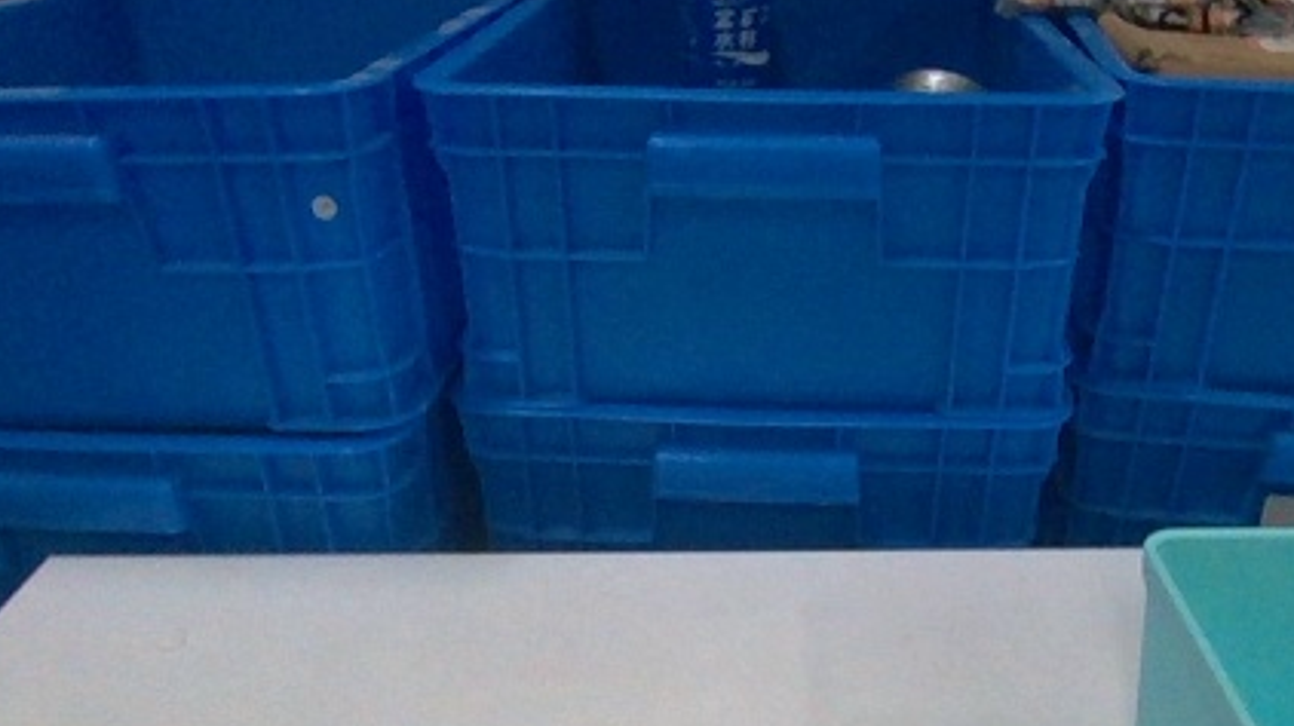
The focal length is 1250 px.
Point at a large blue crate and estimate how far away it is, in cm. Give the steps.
Location: (829, 237)
Edge pixels: (452, 189), (1083, 189)
Size in pixels = 1083 − 452 = 631 px
Physical size ≈ 28.9 cm
Distance = focal length × physical size / size in pixels = 1250 × 28.9 / 631 = 57.3 cm
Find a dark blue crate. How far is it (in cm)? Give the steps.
Location: (593, 476)
Edge pixels: (478, 473), (1042, 484)
Size in pixels = √((1042 − 478)² + (484 − 473)²) = 564 px
Physical size ≈ 29.2 cm
Distance = focal length × physical size / size in pixels = 1250 × 29.2 / 564 = 64.7 cm
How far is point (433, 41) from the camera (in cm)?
60.3
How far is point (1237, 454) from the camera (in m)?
0.662
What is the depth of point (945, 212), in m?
0.567
